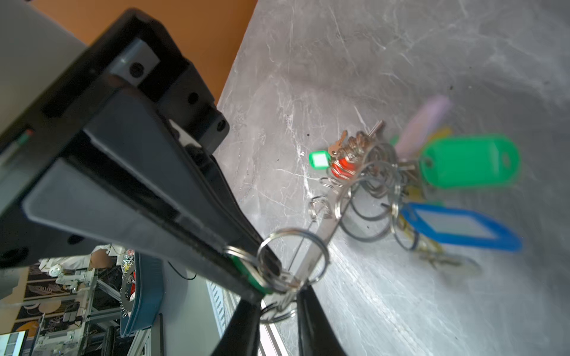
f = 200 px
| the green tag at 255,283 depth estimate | 0.072 m. |
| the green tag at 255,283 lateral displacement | Left by 0.007 m. |
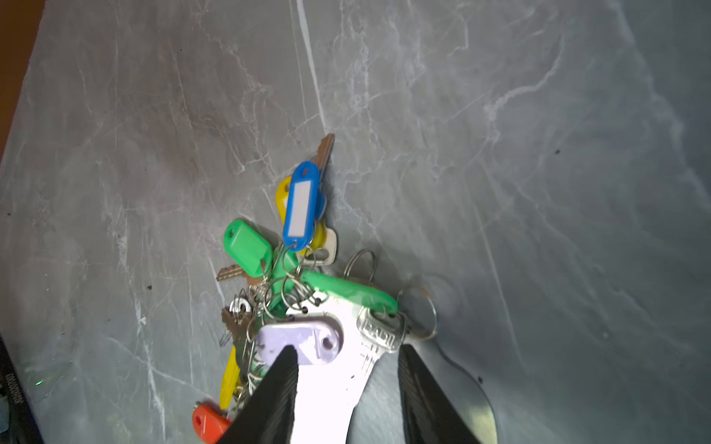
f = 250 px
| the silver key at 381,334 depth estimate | 0.119 m. |
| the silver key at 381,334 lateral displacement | Right by 0.018 m. |
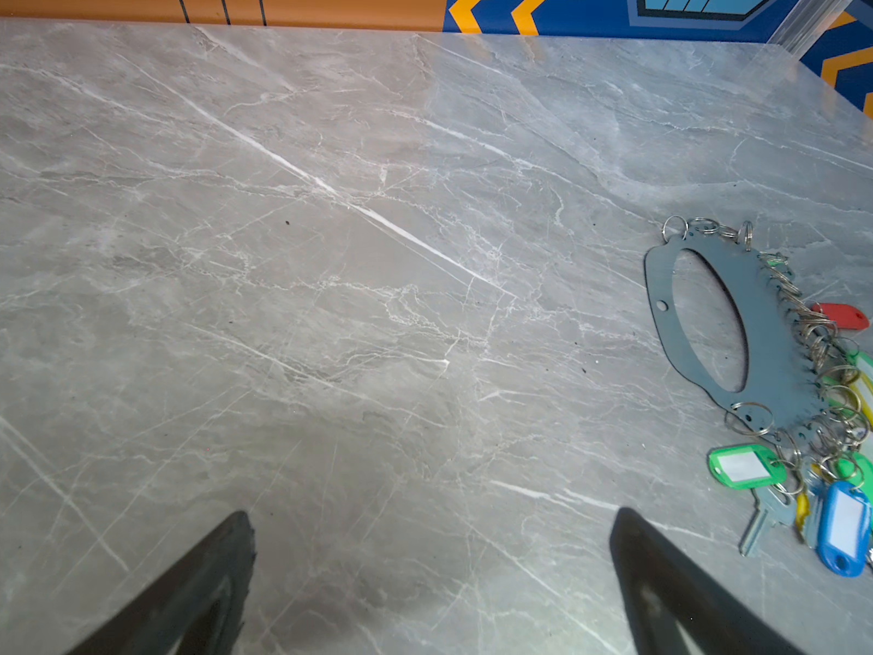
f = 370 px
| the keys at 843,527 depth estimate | 0.206 m. |
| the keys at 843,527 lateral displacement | Right by 0.232 m. |
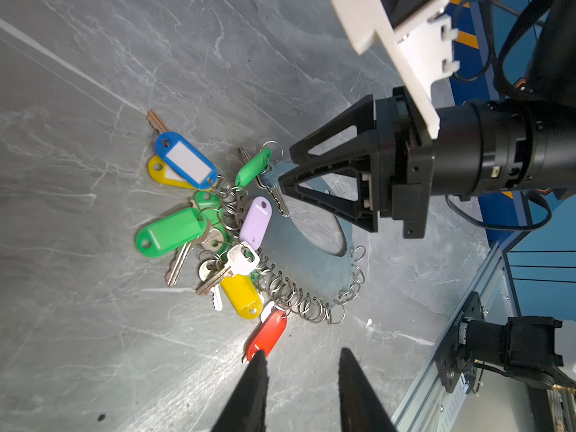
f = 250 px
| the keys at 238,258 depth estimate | 0.202 m. |
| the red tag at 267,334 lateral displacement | Left by 0.030 m. |
